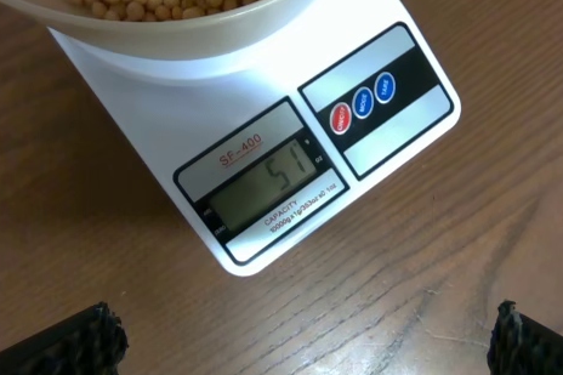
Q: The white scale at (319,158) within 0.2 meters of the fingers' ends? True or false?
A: True
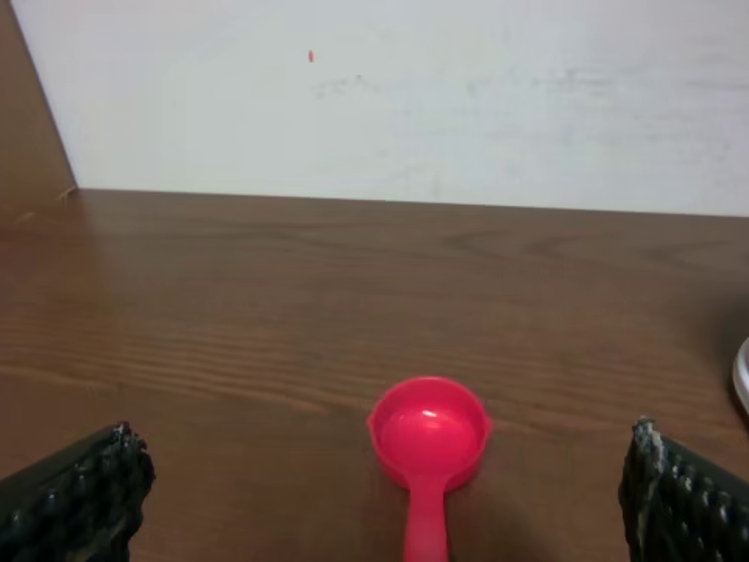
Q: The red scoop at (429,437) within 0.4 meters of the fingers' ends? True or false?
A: True
